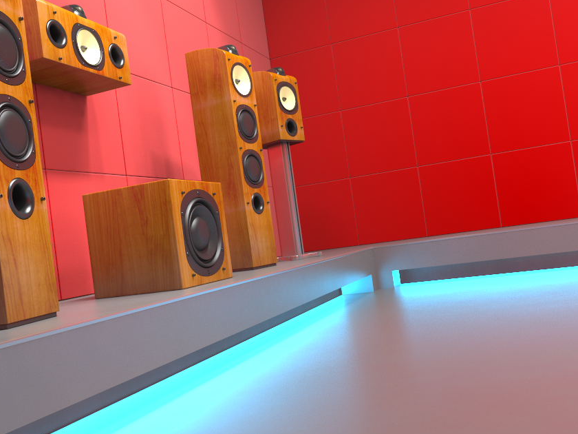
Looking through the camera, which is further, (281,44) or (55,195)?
(281,44)

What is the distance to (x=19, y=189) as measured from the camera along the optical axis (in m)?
1.50

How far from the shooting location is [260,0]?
15.4 feet

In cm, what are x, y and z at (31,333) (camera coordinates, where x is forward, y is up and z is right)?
(121, -23, -51)

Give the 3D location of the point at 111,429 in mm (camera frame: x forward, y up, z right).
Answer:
(1358, -470, -394)

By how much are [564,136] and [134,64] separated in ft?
8.95

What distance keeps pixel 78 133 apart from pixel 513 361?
1898 mm

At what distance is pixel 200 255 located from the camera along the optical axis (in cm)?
209

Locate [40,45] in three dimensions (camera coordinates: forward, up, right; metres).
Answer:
(2.07, 0.58, -0.84)

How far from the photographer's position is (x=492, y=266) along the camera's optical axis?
3549 mm

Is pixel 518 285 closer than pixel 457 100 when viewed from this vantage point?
Yes

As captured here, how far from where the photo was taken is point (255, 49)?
4.45m

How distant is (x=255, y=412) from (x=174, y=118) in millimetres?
2215

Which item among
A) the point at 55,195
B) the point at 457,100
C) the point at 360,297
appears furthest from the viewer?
the point at 457,100

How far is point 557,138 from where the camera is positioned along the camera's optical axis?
3.96m

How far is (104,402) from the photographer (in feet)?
5.20

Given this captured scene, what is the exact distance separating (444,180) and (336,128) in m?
0.88

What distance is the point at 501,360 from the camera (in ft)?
4.88

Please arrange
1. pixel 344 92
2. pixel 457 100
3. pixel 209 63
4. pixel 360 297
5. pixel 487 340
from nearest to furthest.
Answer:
pixel 487 340 → pixel 209 63 → pixel 360 297 → pixel 457 100 → pixel 344 92

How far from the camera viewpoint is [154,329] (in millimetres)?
1490

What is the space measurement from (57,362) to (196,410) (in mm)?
369

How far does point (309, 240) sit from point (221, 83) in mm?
2041

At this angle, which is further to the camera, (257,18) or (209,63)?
(257,18)
